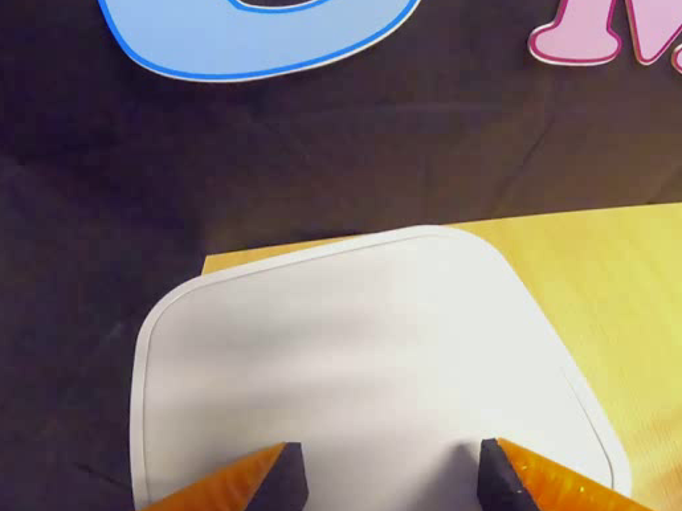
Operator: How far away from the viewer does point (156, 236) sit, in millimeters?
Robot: Roughly 566 mm.
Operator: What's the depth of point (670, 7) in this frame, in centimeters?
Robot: Roughly 27.8 cm.
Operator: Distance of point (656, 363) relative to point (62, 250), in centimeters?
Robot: Roughly 86.1 cm.
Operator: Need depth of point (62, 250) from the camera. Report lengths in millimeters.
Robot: Roughly 532 mm.
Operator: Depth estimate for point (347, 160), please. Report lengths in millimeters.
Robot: Roughly 495 mm.
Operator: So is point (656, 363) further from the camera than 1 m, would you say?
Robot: No.
